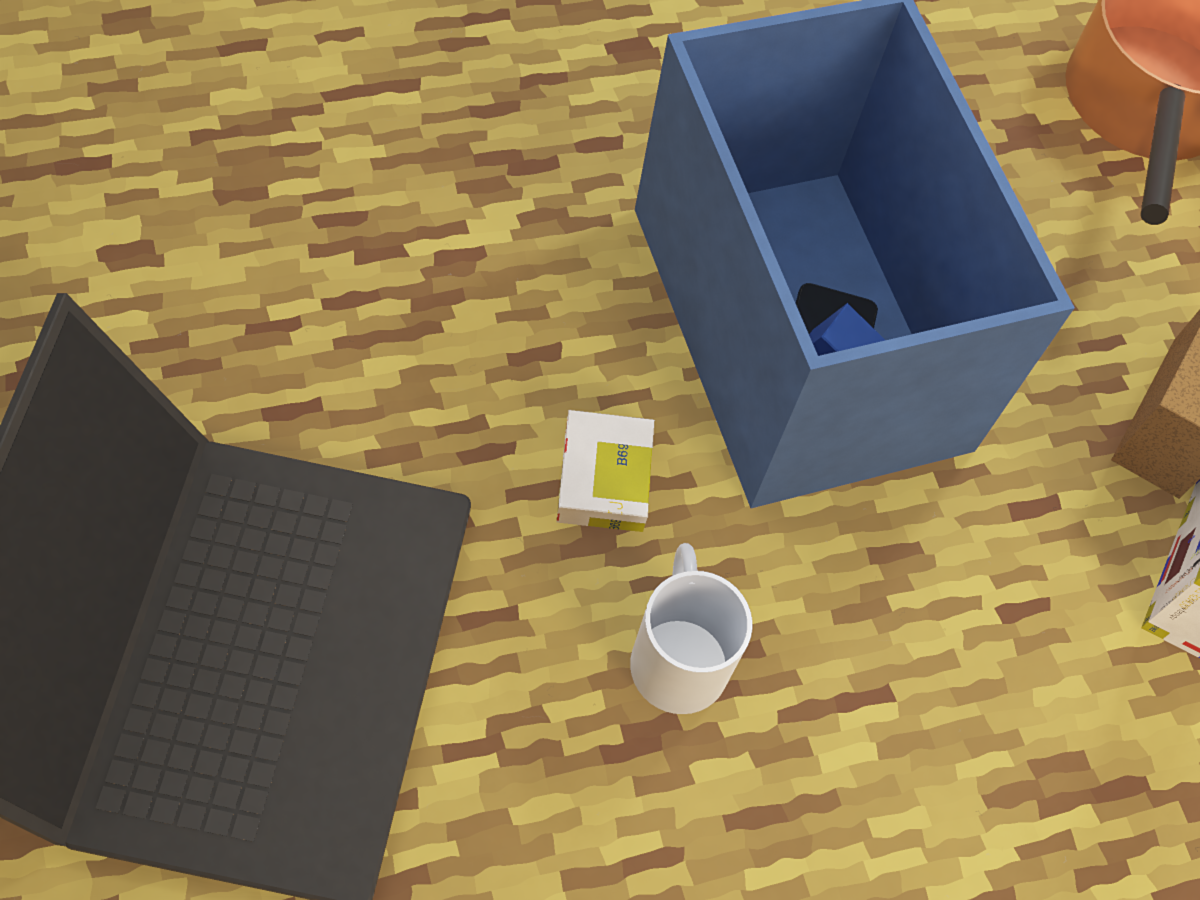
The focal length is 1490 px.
Q: Please tell me the depth of the mug at <690, 636> as seen from the camera. I need it in meters.
A: About 1.131 m from the camera.
Q: What's the range from the camera to the laptop at <205, 633> (meters)?
A: I'd say 1.087 m.
Q: Estimate the distance from the camera to the box at <606, 471>. I need it in meters.
A: Approximately 1.160 m.
Q: Say the depth of the spot at <130, 391>. I need it in meters.
A: Somewhere near 1.066 m.
Q: Find the depth of the spot at <1005, 432>. I need it in meters.
A: Approximately 1.245 m.
Q: Please compute the straight-line distance between the mug at <690, 636> and the laptop at <205, 633>. I need it in meters.
A: I'd say 0.359 m.
Q: The spot at <140, 507> or the spot at <907, 328>: which one is nearer the camera?
A: The spot at <140, 507> is closer to the camera.
